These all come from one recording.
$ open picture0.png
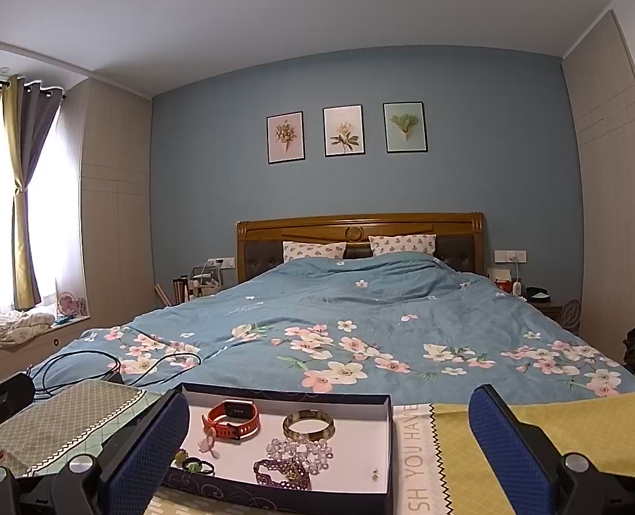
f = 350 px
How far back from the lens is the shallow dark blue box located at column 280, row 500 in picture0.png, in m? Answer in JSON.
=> {"estimate_m": 0.24}
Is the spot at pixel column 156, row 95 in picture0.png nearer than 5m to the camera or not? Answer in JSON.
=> {"estimate": true}
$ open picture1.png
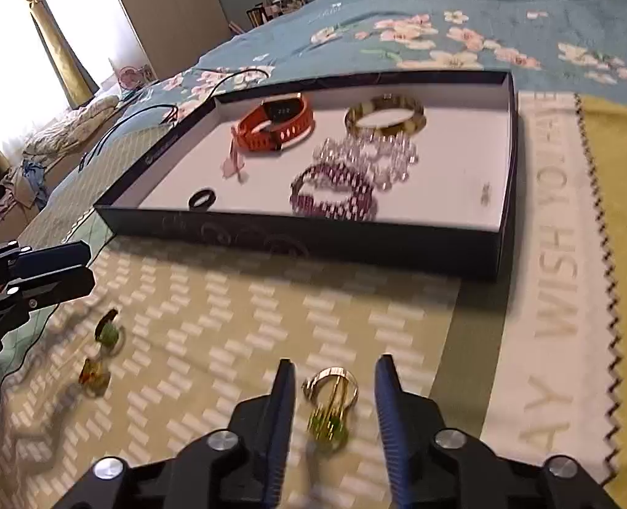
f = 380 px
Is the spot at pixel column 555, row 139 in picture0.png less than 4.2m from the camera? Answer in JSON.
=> {"estimate": true}
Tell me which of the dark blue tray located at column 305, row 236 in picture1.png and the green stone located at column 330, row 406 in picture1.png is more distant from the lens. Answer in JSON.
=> {"estimate": "dark blue tray"}
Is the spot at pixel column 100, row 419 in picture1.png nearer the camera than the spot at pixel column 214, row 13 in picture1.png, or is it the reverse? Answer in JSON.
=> {"estimate": "spot at pixel column 100, row 419 in picture1.png"}
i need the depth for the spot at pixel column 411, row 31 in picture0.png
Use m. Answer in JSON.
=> {"estimate_m": 2.10}
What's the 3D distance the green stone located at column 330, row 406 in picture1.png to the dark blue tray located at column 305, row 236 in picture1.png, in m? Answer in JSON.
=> {"estimate_m": 0.08}
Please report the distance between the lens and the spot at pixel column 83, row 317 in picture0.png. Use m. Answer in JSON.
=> {"estimate_m": 2.13}
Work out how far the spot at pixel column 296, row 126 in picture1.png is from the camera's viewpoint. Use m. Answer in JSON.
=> {"estimate_m": 0.29}
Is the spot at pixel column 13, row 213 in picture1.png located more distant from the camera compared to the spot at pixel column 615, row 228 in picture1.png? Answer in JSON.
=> {"estimate": true}
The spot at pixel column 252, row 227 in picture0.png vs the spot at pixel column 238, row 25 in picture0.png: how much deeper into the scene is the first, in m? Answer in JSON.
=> {"estimate_m": 0.66}
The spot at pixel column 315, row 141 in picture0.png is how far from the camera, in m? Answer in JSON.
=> {"estimate_m": 2.53}
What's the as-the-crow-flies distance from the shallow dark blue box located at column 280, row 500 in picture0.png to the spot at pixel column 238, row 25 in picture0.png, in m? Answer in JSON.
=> {"estimate_m": 2.57}
